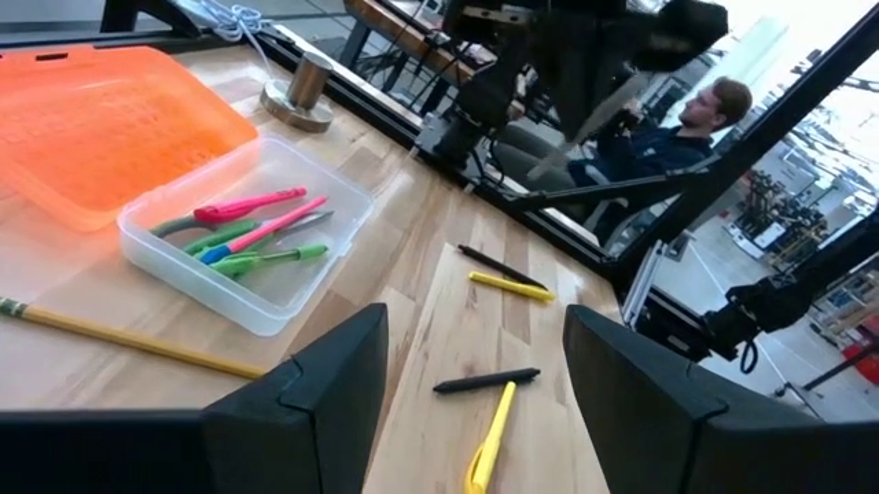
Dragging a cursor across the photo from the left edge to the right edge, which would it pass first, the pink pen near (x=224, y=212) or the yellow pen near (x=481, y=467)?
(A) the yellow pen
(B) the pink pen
B
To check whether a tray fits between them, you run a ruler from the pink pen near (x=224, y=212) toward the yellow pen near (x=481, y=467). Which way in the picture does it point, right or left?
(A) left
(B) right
B
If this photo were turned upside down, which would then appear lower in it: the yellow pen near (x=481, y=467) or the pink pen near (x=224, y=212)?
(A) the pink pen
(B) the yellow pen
A
